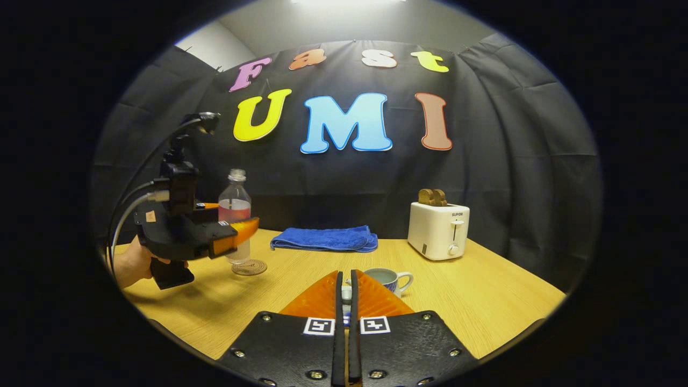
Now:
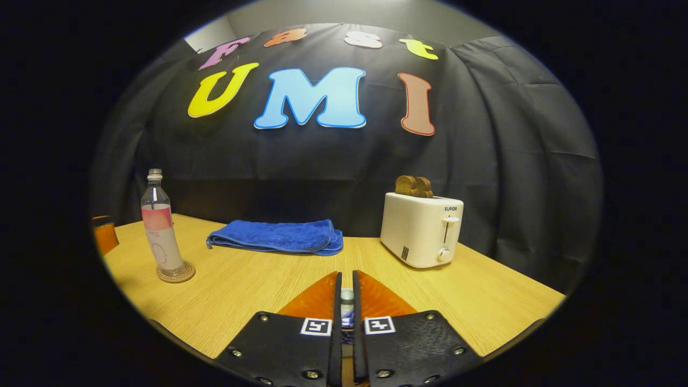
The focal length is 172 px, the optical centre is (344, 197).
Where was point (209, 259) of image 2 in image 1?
[273, 258]
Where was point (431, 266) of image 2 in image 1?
[444, 259]
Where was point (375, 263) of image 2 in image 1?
[402, 257]
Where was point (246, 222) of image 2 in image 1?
[299, 229]
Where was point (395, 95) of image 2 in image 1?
[414, 116]
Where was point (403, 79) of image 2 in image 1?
[420, 100]
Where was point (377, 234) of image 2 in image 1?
[405, 235]
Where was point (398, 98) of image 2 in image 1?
[417, 119]
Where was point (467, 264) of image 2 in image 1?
[476, 258]
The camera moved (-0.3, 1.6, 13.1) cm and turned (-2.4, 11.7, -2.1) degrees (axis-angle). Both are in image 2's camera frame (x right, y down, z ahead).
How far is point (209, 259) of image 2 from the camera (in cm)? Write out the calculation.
Same point in image 1: (273, 258)
Lens distortion: too large to triangulate
Estimated depth ≈ 26.2 cm
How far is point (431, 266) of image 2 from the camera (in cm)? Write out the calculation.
Same point in image 1: (444, 259)
Lens distortion: too large to triangulate
Estimated depth ≈ 30.1 cm
